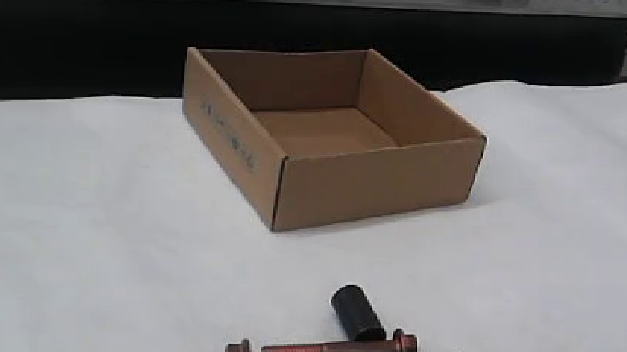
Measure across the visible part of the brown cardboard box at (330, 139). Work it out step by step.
Physical span ≈ 18.3 cm
Edges: (202, 139), (484, 141)
Span in the image = √((484 − 202)² + (141 − 139)²) = 282 px
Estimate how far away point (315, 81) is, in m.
0.562
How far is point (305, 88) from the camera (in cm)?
56.1
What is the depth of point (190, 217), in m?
0.425
